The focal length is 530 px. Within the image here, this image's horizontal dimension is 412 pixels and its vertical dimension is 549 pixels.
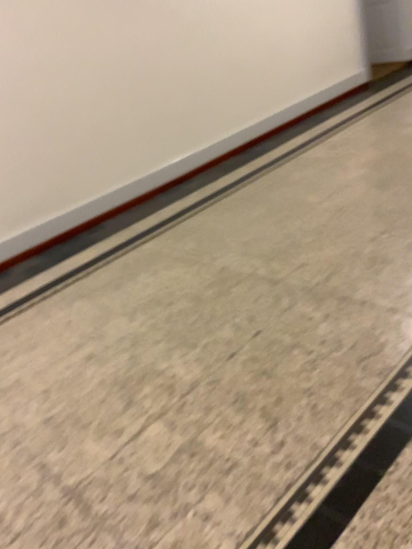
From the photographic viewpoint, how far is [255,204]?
12.4ft

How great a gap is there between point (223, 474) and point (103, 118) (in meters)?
3.18

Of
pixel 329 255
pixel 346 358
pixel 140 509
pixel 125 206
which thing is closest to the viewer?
pixel 140 509

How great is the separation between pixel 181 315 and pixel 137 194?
6.74 ft

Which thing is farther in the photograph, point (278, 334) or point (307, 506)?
point (278, 334)

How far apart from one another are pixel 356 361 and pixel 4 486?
54.0 inches

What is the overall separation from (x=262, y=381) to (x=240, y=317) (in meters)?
0.49

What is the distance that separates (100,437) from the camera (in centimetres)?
200

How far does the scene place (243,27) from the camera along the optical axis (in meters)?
4.80

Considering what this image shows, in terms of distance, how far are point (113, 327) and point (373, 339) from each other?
4.22 feet

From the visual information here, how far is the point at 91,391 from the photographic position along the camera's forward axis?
2278mm

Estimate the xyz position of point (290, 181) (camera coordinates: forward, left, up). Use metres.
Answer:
(4.03, -0.65, 0.71)

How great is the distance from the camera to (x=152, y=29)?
429cm

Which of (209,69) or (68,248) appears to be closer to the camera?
(68,248)

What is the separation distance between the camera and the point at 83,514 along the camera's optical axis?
170 centimetres

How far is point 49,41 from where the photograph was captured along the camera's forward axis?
3.70 meters

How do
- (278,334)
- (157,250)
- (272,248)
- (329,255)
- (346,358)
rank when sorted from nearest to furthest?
(346,358), (278,334), (329,255), (272,248), (157,250)

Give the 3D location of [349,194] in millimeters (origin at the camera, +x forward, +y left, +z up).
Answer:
(3557, -970, 543)

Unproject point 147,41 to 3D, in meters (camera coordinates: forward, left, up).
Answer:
(4.28, 0.48, 1.92)

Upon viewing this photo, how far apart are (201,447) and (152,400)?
0.36 metres

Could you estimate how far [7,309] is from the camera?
3.18 meters

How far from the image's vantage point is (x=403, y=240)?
2806 millimetres
